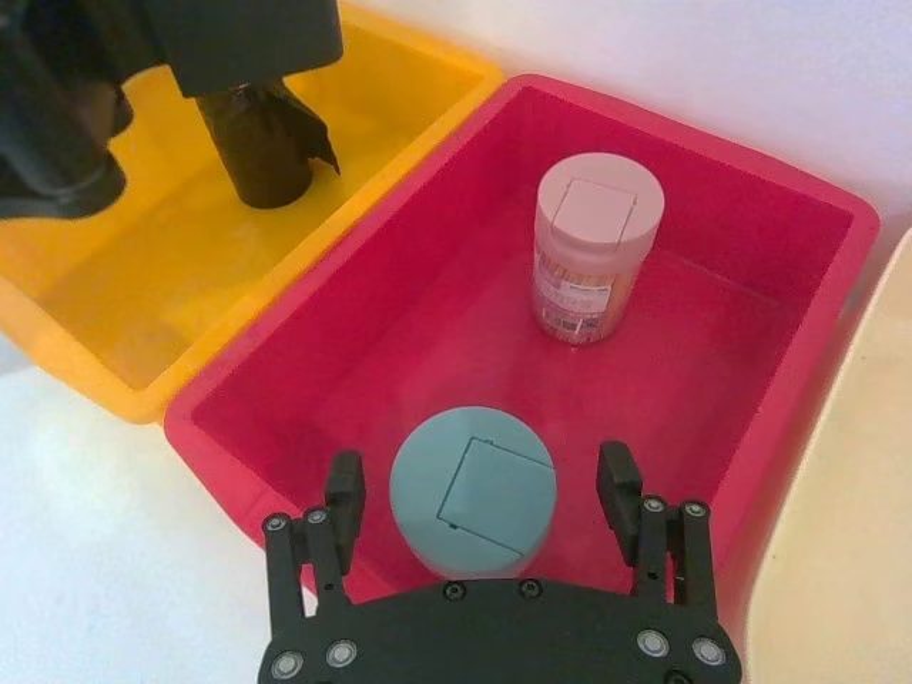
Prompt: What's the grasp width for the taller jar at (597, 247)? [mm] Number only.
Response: 47

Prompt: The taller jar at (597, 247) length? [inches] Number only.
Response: 3.4

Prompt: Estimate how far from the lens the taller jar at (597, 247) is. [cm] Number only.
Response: 21.1

